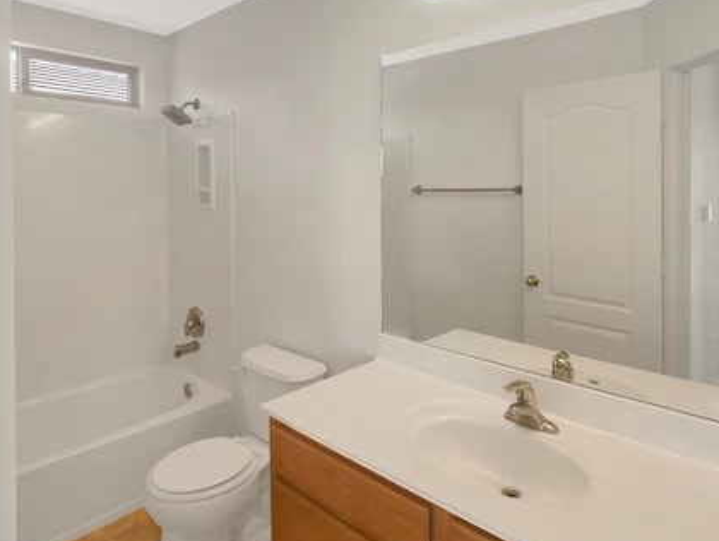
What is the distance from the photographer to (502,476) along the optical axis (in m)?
1.35

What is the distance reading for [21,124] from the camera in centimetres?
254

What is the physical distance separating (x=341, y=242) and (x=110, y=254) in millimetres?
1588

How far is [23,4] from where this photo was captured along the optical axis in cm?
252

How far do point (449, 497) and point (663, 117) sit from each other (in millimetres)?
1060

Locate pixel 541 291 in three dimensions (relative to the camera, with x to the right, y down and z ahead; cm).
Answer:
(53, 7, 154)

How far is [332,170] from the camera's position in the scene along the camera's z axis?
2.07 metres

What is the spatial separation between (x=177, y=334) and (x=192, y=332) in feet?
0.98

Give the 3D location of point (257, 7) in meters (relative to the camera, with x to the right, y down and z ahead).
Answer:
(-0.46, -1.16, 2.40)

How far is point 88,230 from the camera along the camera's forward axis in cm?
280

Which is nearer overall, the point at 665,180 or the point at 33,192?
the point at 665,180

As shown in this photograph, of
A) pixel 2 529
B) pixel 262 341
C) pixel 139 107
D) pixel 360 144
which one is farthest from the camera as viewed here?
pixel 139 107

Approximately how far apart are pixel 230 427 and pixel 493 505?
1944mm

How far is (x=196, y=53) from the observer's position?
2.82 meters

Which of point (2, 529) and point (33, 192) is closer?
point (2, 529)

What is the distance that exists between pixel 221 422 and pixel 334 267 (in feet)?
3.80

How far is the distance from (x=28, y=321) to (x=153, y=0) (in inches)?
66.4

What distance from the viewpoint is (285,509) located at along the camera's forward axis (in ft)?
4.68

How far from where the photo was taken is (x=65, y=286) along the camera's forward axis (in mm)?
2709

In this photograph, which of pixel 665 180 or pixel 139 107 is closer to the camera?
pixel 665 180

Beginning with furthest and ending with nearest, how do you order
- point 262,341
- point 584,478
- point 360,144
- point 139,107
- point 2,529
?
point 139,107, point 262,341, point 360,144, point 584,478, point 2,529

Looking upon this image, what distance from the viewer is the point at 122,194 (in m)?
2.94

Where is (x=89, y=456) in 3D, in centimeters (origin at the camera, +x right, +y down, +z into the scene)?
(-121, 83, 217)
